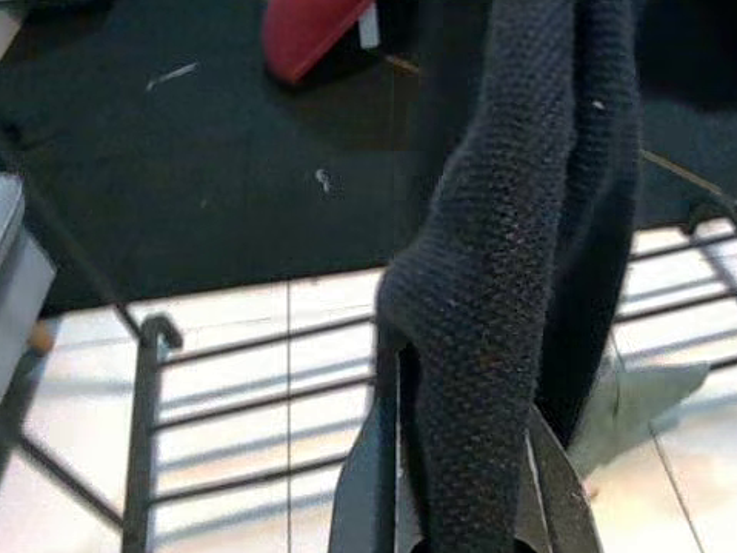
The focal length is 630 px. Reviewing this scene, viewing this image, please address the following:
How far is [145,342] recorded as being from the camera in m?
0.977

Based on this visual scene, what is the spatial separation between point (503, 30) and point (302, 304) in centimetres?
104.6

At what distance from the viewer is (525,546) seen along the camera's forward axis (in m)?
0.064

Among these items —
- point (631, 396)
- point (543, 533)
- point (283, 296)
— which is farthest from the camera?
point (283, 296)

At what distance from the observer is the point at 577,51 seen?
0.072 metres

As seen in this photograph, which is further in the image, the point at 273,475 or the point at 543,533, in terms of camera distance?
the point at 273,475

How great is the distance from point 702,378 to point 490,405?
0.865 metres

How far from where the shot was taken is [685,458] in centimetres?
85.6

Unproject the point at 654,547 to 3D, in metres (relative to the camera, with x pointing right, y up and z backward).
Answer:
(0.365, -0.345, -0.786)

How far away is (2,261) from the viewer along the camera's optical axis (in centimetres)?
89.2

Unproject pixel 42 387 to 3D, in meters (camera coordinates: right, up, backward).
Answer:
(-0.526, -0.179, -1.046)

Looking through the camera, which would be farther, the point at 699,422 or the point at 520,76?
the point at 699,422

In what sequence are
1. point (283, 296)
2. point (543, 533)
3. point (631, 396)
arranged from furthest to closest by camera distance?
point (283, 296) > point (631, 396) > point (543, 533)

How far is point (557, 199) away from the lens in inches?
2.58

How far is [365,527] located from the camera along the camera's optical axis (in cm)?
6.6

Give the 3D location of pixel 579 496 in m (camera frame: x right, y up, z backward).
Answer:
(0.024, -0.025, -0.070)

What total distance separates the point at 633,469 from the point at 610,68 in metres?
0.899

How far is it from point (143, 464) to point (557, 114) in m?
0.891

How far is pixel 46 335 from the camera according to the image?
3.660 feet

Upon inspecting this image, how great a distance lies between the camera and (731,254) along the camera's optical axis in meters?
1.089

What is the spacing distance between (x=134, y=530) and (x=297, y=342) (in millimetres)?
373

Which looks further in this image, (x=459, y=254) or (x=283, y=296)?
(x=283, y=296)
